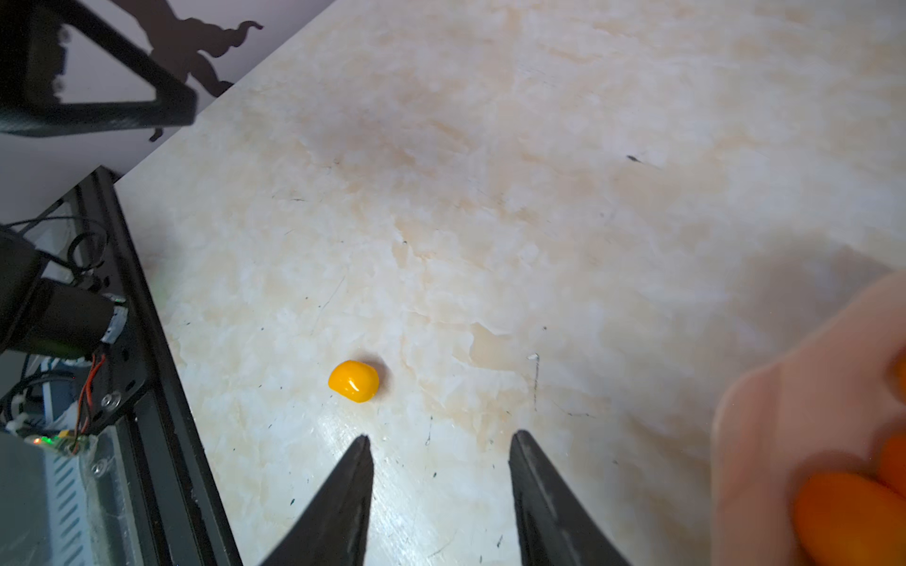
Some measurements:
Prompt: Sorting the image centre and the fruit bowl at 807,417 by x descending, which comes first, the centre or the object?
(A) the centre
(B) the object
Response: B

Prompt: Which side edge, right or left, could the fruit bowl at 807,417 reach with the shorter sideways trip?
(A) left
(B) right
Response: B

